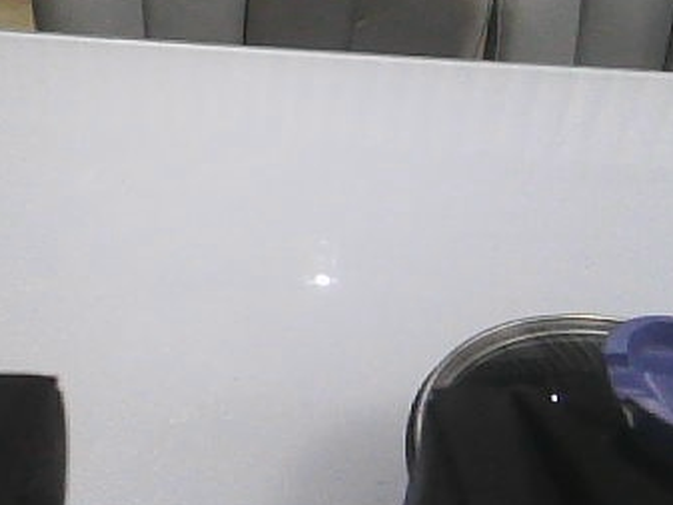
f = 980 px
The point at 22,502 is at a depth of 0.090 m.
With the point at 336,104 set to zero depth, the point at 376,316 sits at -0.218 m.
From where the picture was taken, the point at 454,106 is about 0.806 m away.
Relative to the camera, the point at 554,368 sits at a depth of 0.427 m.
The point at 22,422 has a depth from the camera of 0.098 m.
